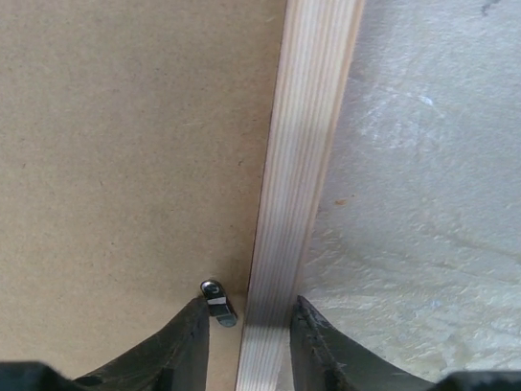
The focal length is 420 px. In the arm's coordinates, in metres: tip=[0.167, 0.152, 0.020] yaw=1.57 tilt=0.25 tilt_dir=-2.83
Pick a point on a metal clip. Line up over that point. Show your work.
Metal clip: pixel (221, 310)
Going straight down, the gripper lands at: (250, 307)
Offset right in the picture ≈ -0.011 m
Offset up in the picture ≈ -0.005 m
Picture right, in the arm's axes = (cos(yaw), sin(yaw)) = (cos(1.57), sin(1.57)) = (0.001, 1.000)
Picture up, in the arm's axes = (-sin(yaw), cos(yaw)) = (-1.000, 0.001)
Move = offset right × picture right + offset up × picture up = -0.011 × (0.001, 1.000) + (-0.005) × (-1.000, 0.001) = (0.005, -0.011) m
Target = tip + move = (0.167, 0.152) + (0.005, -0.011) = (0.172, 0.141) m
Distance to move = √(0.005² + (-0.011)²) = 0.012 m
Lined up before moving (within 0.02 m)? 0.012 < 0.02, so yes
